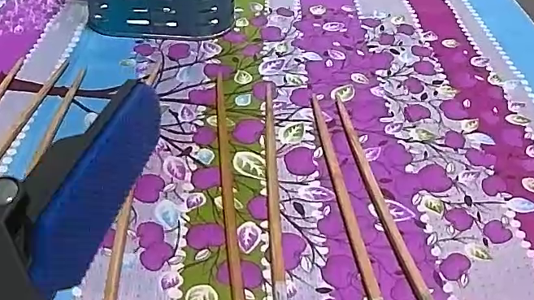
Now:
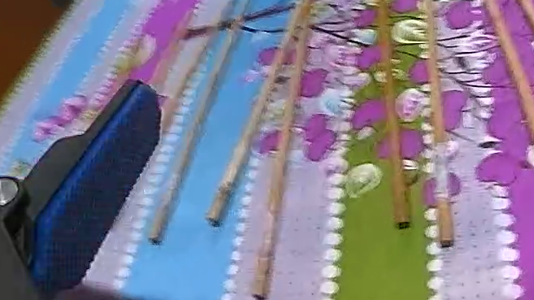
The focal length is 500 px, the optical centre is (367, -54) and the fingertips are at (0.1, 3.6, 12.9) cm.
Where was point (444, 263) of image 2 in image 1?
out of view
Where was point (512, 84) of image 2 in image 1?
[347, 240]
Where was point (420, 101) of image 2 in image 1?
[258, 236]
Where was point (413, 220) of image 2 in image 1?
out of view
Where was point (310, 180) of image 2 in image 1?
[145, 288]
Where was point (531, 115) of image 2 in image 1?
[365, 271]
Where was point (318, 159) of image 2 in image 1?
[154, 269]
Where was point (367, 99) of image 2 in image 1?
[204, 221]
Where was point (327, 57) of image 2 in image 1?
[164, 165]
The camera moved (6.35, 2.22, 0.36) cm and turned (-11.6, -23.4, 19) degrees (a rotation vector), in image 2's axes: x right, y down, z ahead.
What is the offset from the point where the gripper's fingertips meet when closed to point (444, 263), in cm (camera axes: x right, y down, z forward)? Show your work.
Match in image 1: out of view, so can't triangulate
Estimated depth ≈ 18.0 cm
Right of the camera ≈ 3.3 cm
Down from the camera ≈ 13.5 cm
From the fingertips = (right, down, depth) - fingertips = (3.3, 13.5, 18.0) - (0.1, 3.6, 12.9) = (3.2, 9.9, 5.1) cm
Between the fingers? no
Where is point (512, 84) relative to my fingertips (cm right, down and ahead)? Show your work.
Match in image 1: (347, 240)
Lens distortion: large, but it has little effect on this depth
Corrected for the turn = (347, 240) rotated by (11.6, 23.4, -19) degrees = (634, 97)
Shift in x = 634 - 512 = 122 px
Pixels from centre = 634 - 367 = 267 px
Depth = (focal length · move right - pixels from centre · move ahead) / shift = (500 · 6.35 - 267 · 0.36) / 122 = (3175 - 96.12) / 122 = 3078.88 / 122 = 25.2 cm
Right of the camera ≈ 7.7 cm
Down from the camera ≈ 7.4 cm
From the fingertips = (right, down, depth) - fingertips = (7.7, 7.4, 25.2) - (0.1, 3.6, 12.9) = (7.6, 3.8, 12.3) cm
Between the fingers? no
